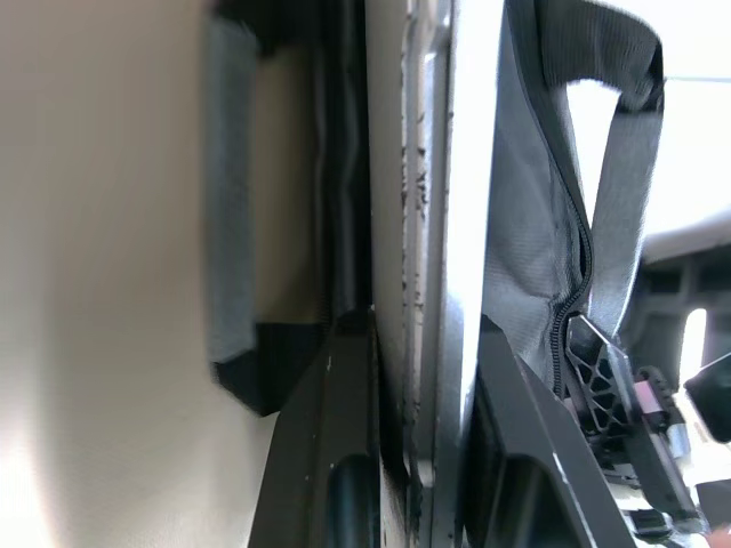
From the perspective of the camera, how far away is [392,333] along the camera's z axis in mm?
68

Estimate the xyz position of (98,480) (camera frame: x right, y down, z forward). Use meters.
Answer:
(-0.054, 0.042, 0.090)

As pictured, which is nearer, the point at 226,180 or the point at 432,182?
the point at 432,182

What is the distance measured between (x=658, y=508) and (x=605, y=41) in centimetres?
19.2

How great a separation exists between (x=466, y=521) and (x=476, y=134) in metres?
0.056

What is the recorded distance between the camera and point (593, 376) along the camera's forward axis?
7.84 inches

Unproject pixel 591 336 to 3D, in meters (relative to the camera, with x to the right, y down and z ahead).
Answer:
(0.099, 0.027, 0.196)

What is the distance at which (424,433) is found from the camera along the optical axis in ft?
0.206

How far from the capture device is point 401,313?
62 mm

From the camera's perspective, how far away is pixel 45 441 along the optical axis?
84 millimetres

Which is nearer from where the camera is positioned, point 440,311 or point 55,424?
point 440,311

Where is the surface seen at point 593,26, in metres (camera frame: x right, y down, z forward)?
(0.085, -0.092, 0.165)

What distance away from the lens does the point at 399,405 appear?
66mm

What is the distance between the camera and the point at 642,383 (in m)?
0.208

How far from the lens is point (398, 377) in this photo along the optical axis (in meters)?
0.066

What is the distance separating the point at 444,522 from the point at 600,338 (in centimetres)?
15.9

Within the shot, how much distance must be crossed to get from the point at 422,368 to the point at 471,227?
0.020m

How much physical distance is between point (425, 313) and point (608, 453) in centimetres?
19.4

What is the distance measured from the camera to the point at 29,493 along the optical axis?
8.3 centimetres
